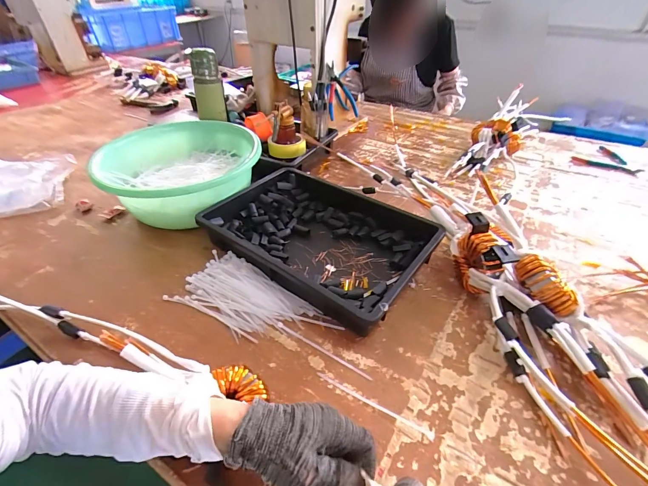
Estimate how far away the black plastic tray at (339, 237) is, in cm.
57.8
